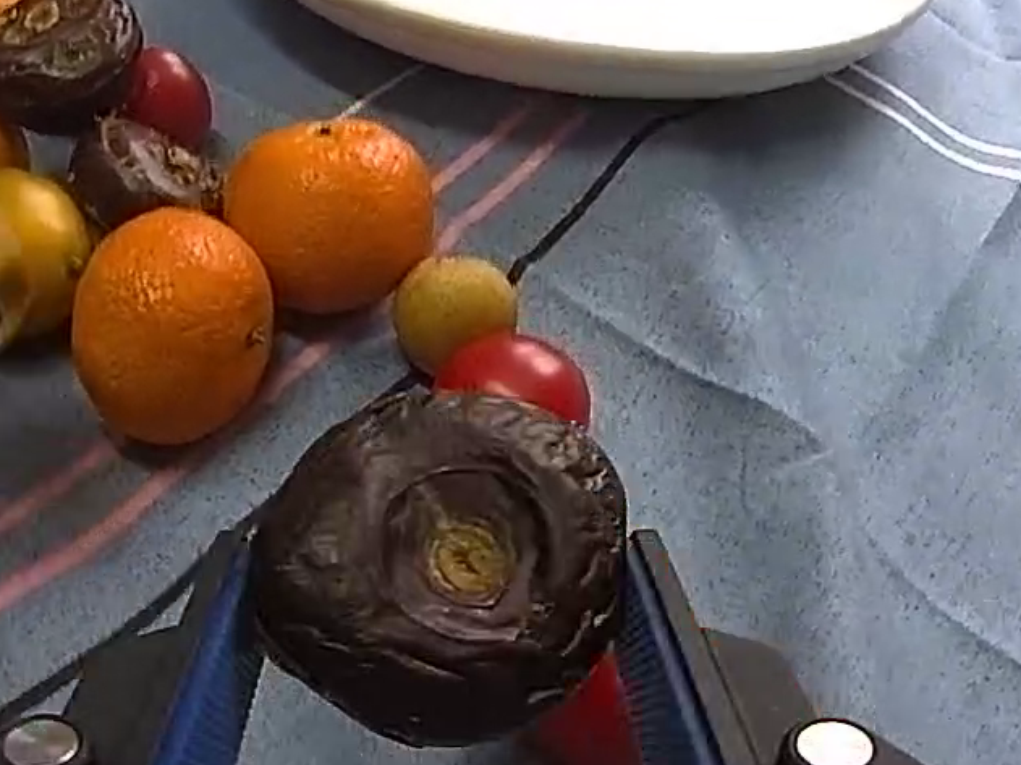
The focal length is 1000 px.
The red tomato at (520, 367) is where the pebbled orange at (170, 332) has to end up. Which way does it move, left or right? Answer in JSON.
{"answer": "right"}
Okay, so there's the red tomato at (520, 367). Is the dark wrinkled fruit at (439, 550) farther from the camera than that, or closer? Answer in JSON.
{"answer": "closer"}
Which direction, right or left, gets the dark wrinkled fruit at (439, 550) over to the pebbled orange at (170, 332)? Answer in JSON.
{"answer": "left"}
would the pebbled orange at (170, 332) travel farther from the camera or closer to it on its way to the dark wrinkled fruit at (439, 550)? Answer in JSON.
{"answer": "closer"}
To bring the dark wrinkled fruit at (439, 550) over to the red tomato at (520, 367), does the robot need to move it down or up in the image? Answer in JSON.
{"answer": "up"}
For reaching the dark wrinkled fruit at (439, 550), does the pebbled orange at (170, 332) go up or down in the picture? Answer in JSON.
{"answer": "down"}
